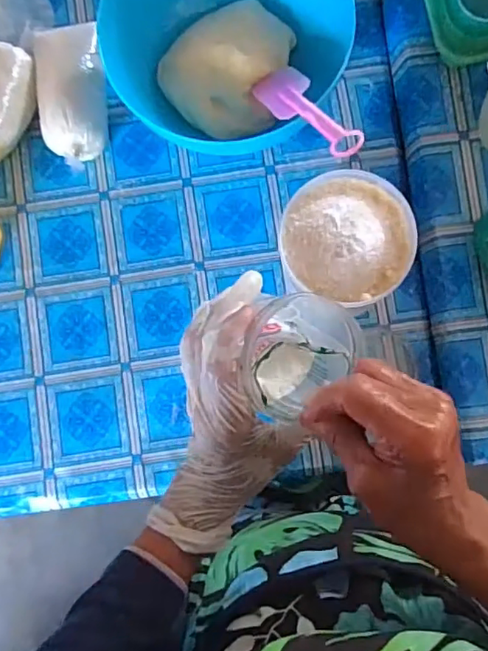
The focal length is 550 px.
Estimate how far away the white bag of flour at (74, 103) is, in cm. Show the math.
Edge pixels: (64, 26), (78, 166)
Actual span: about 15.2 cm
Span in pixels = sqrt((78 - 64)^2 + (166 - 26)^2) = 141 px
Depth = focal length * actual span / span in pixels = 550 * 15.2 / 141 = 59.3 cm
